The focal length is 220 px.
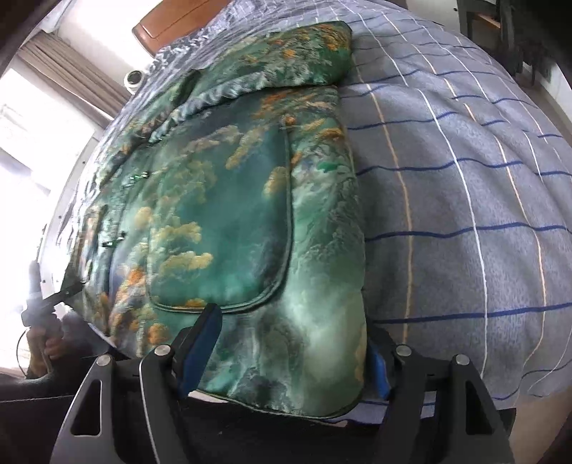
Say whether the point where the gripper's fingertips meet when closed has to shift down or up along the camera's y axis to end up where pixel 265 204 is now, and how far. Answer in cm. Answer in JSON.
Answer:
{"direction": "up", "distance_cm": 6.2}

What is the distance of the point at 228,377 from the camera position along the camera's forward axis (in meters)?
0.105

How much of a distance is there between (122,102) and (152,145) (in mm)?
2495

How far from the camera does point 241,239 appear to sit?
0.130 meters

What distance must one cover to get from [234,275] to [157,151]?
0.251 m

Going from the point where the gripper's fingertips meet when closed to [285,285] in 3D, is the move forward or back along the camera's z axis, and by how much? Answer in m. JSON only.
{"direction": "back", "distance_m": 0.022}

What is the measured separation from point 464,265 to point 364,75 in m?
0.233

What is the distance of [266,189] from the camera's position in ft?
0.435

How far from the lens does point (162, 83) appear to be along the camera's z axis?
63.7 cm

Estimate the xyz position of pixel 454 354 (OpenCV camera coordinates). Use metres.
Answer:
(0.093, 0.058, 0.080)

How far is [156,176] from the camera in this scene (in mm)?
219

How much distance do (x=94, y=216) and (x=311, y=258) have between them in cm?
41.8

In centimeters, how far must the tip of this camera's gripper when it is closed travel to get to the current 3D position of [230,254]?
4.5

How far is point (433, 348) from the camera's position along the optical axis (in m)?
0.088

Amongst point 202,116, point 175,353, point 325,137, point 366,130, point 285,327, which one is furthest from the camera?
point 202,116

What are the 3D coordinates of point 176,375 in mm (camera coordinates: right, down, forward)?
(-37, 45, 62)

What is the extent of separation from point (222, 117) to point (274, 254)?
184mm

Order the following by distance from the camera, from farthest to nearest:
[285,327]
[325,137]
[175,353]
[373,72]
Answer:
[373,72], [325,137], [285,327], [175,353]

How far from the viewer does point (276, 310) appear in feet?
0.347

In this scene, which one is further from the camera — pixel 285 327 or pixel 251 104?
pixel 251 104

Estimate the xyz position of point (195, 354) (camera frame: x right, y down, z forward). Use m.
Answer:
(-0.034, 0.042, 0.075)

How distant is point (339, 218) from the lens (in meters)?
0.104

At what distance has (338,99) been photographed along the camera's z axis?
0.159 metres

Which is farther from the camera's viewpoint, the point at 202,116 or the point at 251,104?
the point at 202,116

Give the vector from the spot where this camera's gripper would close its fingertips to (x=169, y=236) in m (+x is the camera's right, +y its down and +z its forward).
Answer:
(-0.091, -0.045, 0.033)
